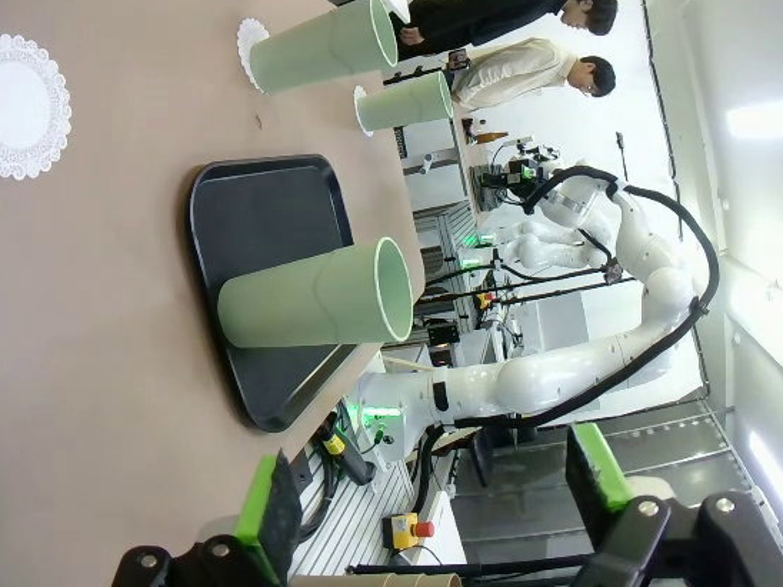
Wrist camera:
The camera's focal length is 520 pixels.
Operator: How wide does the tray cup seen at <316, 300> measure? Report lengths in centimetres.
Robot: 7.2
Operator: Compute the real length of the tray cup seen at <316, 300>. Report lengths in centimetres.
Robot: 17.0
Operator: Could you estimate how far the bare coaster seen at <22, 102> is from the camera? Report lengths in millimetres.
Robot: 237
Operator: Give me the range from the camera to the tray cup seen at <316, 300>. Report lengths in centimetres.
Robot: 39.3
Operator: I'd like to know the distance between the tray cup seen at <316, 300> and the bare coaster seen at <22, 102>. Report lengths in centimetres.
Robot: 25.9
